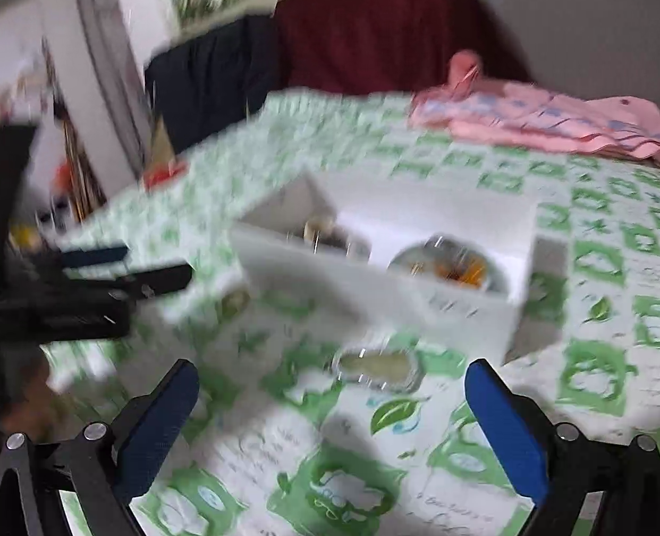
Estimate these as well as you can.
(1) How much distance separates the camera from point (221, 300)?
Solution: 221 mm.
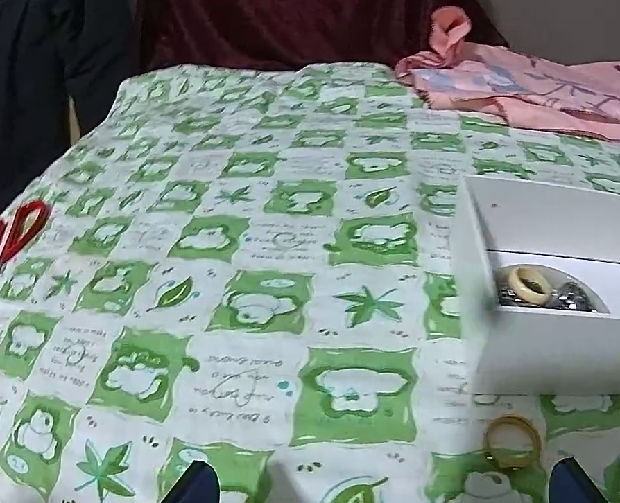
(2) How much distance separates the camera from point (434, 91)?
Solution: 391 mm.
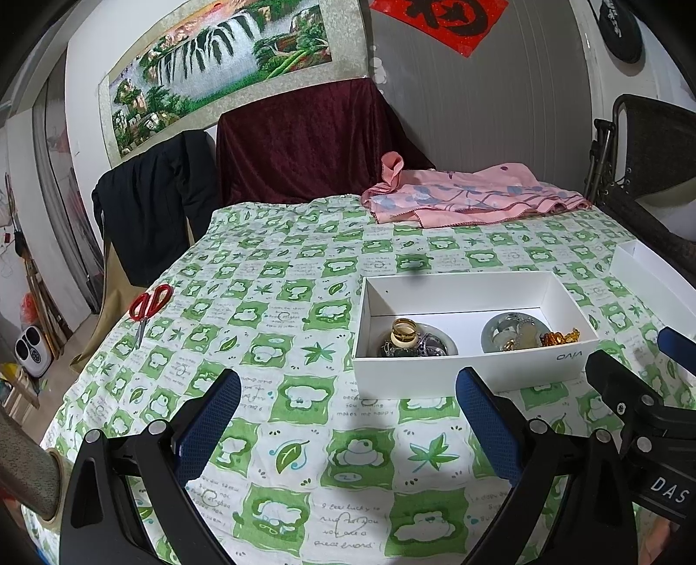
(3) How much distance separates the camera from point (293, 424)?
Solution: 172 mm.
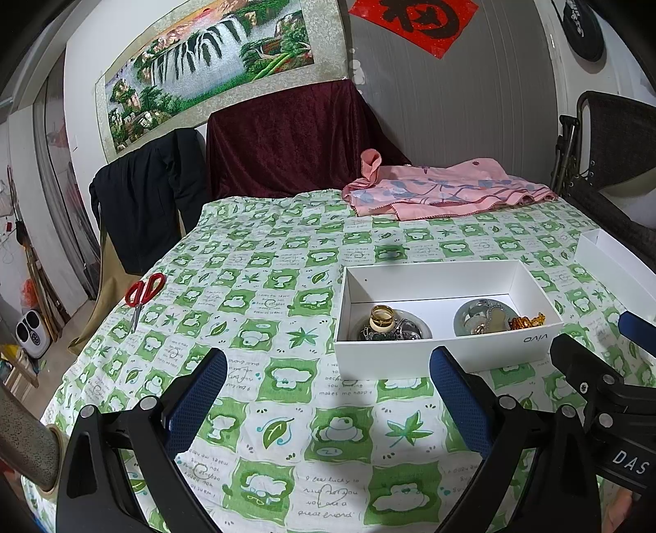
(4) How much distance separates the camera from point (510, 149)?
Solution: 611 mm.
